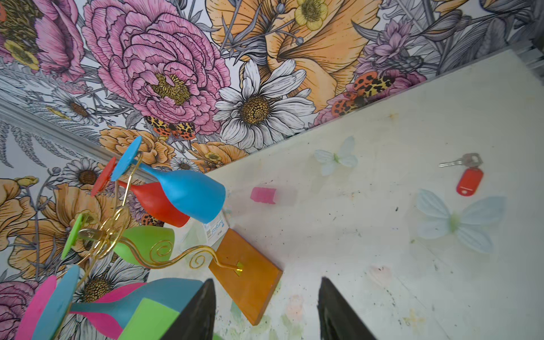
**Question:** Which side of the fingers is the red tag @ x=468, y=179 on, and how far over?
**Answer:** right by 326 millimeters

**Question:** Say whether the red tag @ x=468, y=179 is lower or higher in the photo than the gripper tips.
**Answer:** higher

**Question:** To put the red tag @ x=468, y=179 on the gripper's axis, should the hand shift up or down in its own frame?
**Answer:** down

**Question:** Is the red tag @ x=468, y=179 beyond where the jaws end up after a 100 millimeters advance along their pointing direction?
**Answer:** yes

